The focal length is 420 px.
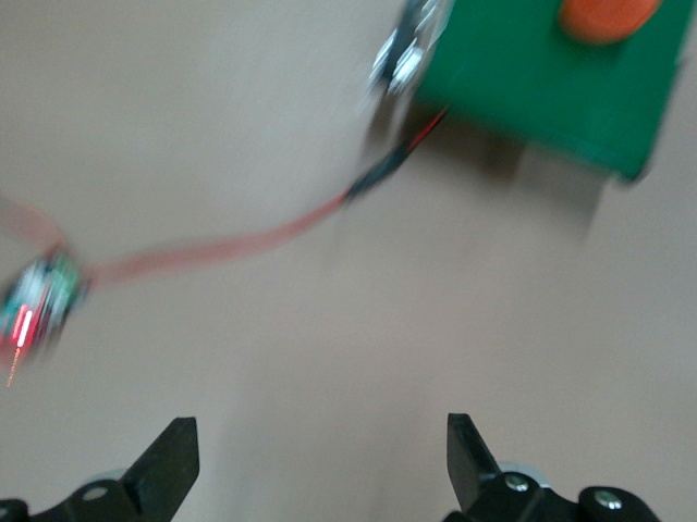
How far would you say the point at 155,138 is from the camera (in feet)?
0.974

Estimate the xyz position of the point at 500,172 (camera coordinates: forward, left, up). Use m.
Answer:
(0.322, -0.114, 0.072)

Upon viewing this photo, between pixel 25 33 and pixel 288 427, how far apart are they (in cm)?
33.0

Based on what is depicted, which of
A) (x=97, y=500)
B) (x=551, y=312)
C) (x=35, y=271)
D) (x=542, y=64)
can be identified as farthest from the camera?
(x=551, y=312)

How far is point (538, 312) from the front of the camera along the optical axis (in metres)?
0.323

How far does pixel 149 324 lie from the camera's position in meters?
0.294

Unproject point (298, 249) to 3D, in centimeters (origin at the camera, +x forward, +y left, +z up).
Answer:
(30.6, 3.8, 1.2)

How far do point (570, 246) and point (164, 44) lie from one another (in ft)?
1.105

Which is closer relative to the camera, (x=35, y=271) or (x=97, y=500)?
(x=97, y=500)

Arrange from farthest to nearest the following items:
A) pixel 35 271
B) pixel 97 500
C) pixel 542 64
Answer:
1. pixel 35 271
2. pixel 542 64
3. pixel 97 500

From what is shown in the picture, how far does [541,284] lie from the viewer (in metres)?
0.324

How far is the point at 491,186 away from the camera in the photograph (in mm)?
321

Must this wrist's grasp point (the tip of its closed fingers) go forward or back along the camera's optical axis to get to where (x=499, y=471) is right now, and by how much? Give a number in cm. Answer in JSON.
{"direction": "back", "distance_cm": 4.9}

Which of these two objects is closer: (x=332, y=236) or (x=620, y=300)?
(x=332, y=236)

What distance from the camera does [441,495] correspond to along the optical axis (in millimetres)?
312

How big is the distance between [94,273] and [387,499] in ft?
0.868

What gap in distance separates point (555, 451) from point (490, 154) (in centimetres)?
23.4

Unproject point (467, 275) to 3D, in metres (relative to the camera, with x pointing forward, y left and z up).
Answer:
(0.318, -0.087, -0.007)

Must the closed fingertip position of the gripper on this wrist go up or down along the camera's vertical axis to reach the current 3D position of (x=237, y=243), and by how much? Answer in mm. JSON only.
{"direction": "up", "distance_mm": 79}

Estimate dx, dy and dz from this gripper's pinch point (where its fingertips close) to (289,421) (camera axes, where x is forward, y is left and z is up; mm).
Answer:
(138, 35, -50)

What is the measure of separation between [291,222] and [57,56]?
19.8 centimetres

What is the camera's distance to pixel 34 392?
0.285 meters

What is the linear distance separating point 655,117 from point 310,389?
0.939ft

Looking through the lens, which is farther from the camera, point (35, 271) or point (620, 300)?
point (620, 300)

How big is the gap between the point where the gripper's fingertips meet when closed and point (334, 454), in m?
0.159

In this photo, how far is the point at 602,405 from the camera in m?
0.327

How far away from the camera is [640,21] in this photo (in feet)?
0.810
